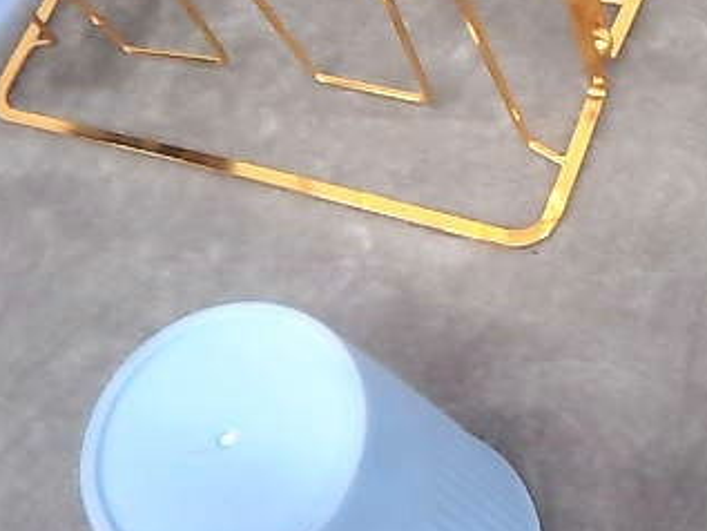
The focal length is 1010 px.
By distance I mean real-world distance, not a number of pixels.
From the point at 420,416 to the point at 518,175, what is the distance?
0.138 meters

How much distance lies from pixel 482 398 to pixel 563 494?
3.9cm

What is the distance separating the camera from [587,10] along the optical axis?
0.990 feet

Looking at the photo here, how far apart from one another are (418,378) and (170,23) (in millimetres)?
187

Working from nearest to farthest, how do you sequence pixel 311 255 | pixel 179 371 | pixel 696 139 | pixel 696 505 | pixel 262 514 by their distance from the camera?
1. pixel 262 514
2. pixel 179 371
3. pixel 696 505
4. pixel 696 139
5. pixel 311 255

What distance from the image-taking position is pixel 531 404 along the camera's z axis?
28.9 centimetres

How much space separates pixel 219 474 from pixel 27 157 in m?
0.244

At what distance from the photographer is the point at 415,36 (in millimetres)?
371

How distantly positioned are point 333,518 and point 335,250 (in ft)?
0.543

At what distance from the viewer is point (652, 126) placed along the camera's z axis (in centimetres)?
32.1

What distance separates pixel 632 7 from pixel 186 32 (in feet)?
0.555

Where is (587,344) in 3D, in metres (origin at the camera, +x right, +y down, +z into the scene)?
(0.069, 0.023, 0.292)

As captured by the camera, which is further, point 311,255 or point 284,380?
point 311,255

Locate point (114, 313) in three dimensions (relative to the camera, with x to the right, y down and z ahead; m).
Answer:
(-0.079, 0.017, 0.354)

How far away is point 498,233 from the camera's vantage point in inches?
12.55

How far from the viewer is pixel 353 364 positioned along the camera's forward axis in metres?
0.192

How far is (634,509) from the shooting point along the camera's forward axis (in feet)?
0.865

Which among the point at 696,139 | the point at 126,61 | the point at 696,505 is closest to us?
the point at 696,505

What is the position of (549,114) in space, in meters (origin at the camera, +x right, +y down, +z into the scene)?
(0.065, -0.050, 0.335)

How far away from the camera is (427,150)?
345mm

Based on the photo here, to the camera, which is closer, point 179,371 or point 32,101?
point 179,371

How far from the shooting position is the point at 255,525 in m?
0.182

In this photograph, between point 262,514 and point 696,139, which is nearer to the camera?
point 262,514
